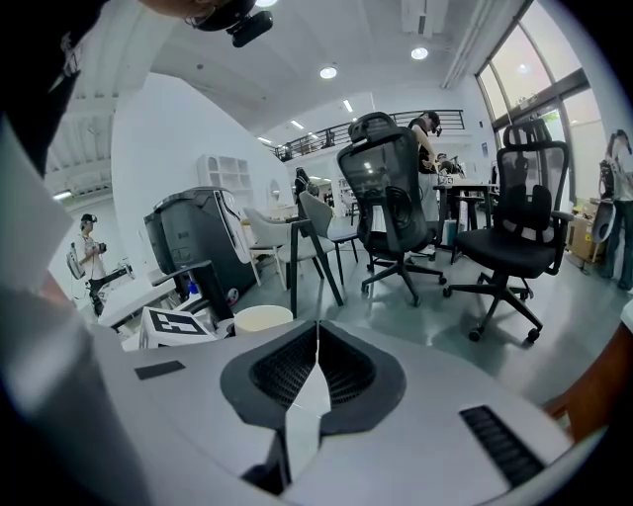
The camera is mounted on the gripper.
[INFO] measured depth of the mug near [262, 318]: 19.8 centimetres.
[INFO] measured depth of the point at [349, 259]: 175.0 centimetres.
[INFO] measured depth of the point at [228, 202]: 133.1 centimetres.
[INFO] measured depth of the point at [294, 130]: 544.3 centimetres.
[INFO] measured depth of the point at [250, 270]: 148.0 centimetres.
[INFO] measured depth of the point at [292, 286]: 88.3 centimetres.
